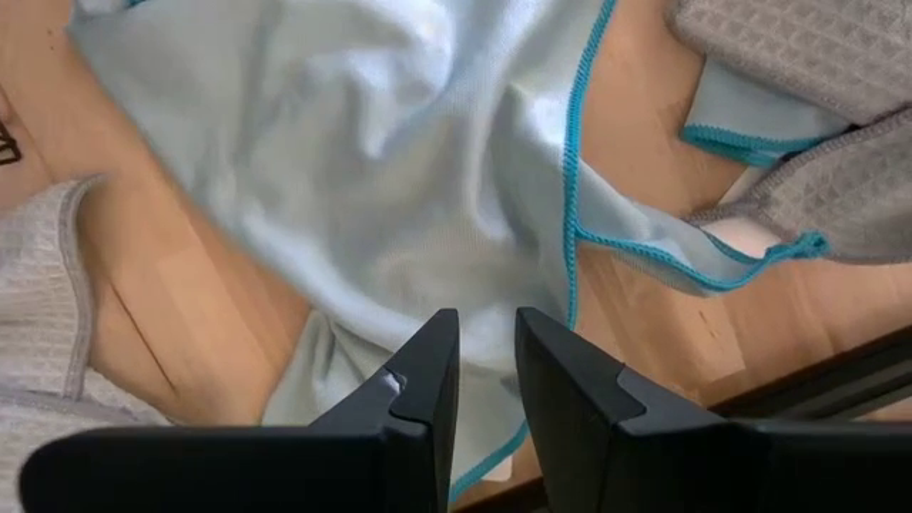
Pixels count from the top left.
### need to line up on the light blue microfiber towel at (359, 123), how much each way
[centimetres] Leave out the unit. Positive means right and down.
-4.9, -4.0

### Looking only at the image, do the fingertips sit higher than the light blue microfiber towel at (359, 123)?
no

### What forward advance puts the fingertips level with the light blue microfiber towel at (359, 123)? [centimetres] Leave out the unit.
9.5

